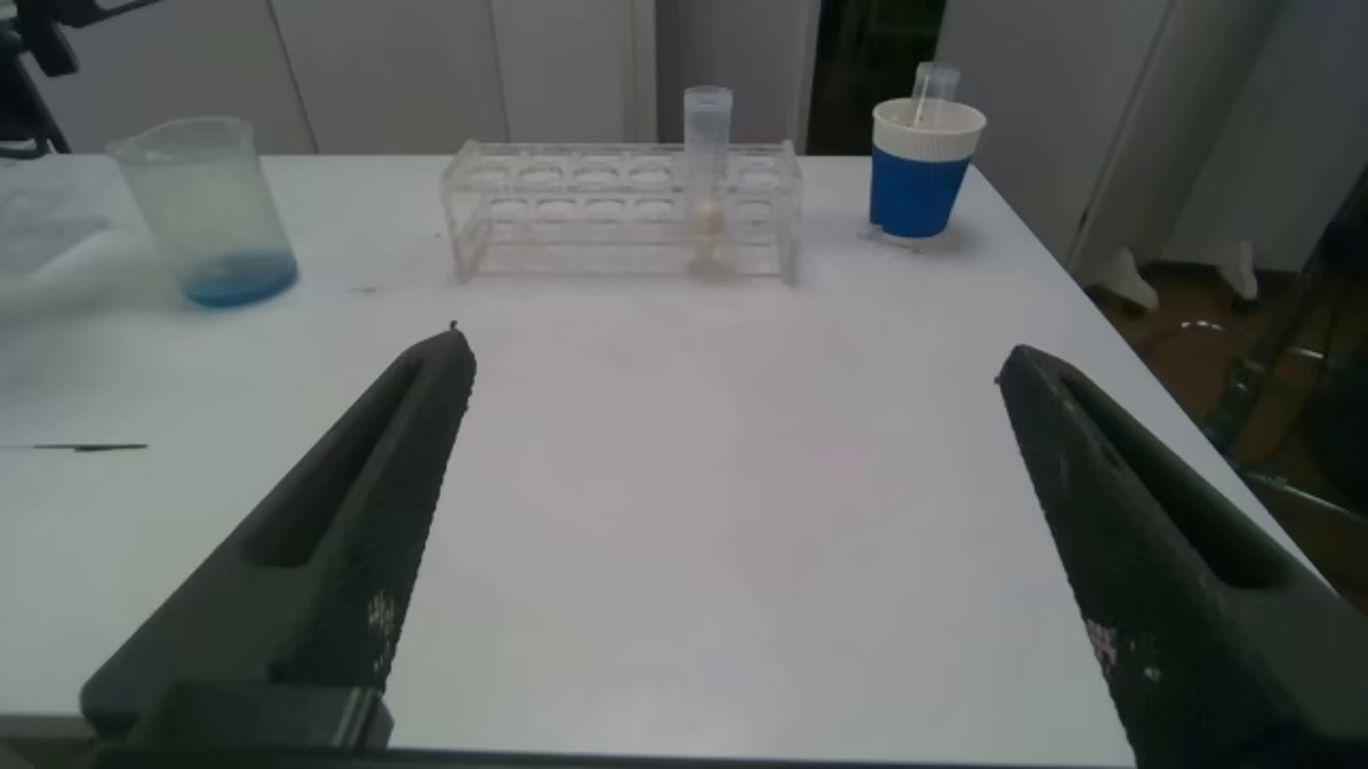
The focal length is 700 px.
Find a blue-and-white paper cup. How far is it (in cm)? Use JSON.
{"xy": [924, 157], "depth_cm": 47.9}
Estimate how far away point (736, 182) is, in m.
0.48
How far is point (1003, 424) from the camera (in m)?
0.37
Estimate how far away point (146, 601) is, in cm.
28.5
